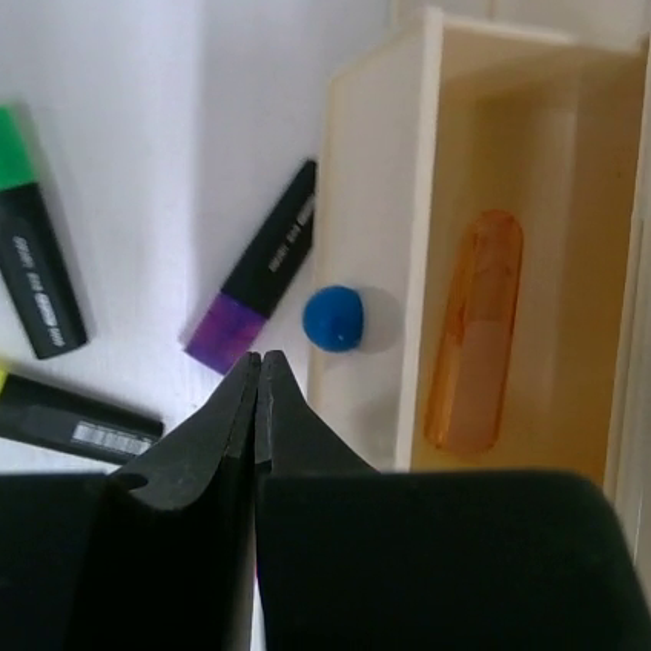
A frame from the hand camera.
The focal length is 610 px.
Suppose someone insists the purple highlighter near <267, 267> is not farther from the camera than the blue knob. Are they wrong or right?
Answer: Wrong
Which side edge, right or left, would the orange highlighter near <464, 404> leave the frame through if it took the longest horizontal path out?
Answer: Left
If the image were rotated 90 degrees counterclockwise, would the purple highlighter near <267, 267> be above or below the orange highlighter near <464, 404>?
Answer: Below
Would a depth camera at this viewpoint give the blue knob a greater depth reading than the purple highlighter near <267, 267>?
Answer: No
